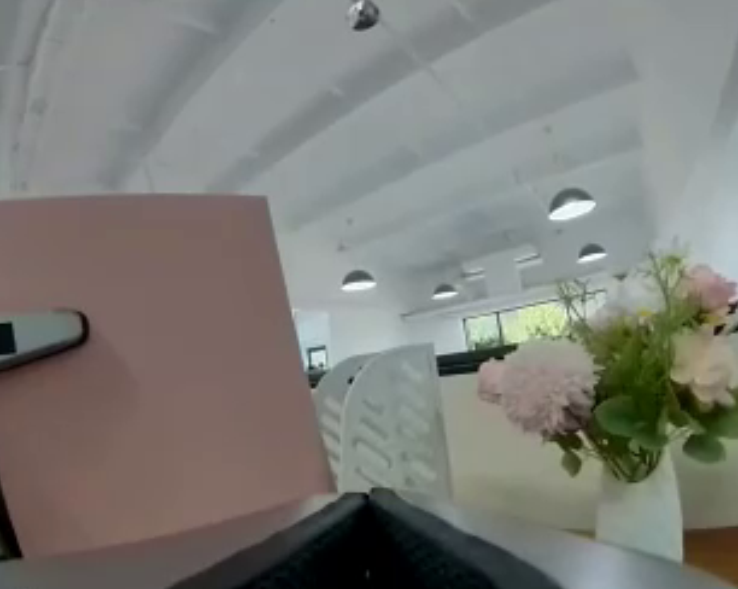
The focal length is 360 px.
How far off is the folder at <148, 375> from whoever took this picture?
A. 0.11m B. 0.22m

B. 0.22m

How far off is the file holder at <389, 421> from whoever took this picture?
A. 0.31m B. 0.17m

A. 0.31m

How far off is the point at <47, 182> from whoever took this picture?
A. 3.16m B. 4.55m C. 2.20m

A. 3.16m

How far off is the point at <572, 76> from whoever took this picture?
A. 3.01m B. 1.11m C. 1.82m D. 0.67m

A. 3.01m

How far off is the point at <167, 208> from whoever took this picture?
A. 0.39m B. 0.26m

B. 0.26m

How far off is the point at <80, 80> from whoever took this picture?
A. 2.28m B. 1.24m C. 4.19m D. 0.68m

A. 2.28m

